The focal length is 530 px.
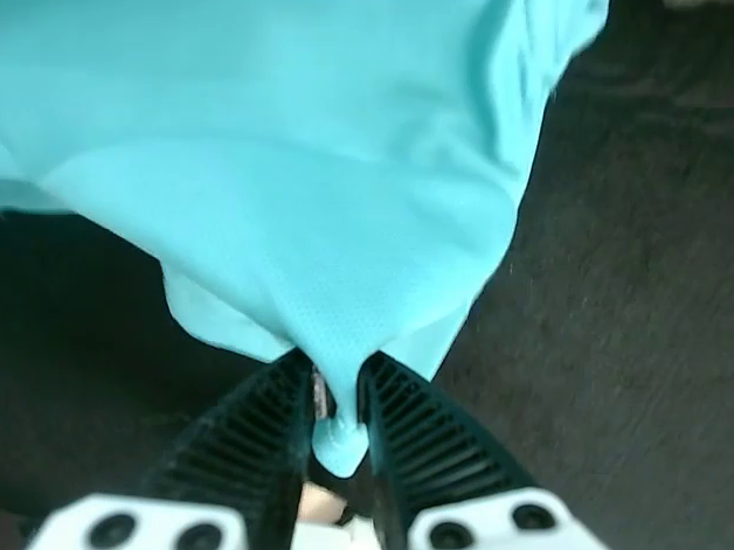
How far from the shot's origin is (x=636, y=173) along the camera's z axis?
0.197 metres

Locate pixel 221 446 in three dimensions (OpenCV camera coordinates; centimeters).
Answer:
(-2.5, 3.0, 9.3)

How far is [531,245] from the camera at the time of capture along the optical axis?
209 millimetres

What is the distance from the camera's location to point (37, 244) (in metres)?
0.215

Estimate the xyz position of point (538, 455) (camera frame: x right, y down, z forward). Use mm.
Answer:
(81, 86, 248)

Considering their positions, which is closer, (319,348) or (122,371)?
(319,348)

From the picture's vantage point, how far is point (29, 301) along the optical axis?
225 millimetres

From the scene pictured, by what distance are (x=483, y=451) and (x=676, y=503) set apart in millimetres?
225

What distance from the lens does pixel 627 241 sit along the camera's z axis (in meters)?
0.207

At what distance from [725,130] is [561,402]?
127 millimetres

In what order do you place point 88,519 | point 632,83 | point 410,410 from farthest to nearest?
1. point 632,83
2. point 410,410
3. point 88,519

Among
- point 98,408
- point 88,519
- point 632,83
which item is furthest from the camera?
point 98,408

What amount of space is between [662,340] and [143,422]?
0.767 ft

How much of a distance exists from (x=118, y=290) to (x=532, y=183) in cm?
17.3

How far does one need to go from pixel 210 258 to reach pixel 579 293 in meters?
0.150

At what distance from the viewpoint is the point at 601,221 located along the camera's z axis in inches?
8.06

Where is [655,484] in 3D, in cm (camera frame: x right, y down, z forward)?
(13.9, 10.1, 25.2)

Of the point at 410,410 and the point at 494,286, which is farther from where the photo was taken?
the point at 494,286

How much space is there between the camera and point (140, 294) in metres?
0.222

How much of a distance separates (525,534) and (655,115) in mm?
171

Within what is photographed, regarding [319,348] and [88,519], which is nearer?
[88,519]

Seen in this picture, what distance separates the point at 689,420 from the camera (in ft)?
0.781

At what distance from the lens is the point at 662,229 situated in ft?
0.673
